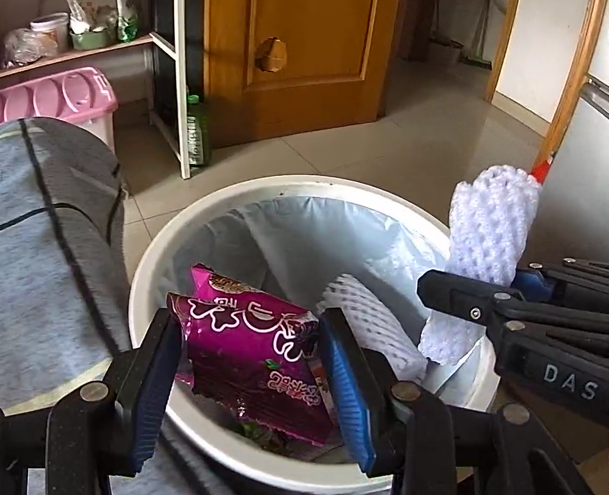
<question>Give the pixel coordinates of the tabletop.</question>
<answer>I can't spot any tabletop.</answer>
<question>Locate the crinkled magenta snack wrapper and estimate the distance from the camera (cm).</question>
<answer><255, 343>, 11.1 cm</answer>
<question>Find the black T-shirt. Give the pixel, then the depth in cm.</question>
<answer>No black T-shirt in view, so I can't say.</answer>
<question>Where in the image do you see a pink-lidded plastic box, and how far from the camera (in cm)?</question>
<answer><30, 105>, 75.6 cm</answer>
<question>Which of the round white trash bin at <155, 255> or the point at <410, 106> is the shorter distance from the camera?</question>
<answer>The round white trash bin at <155, 255></answer>
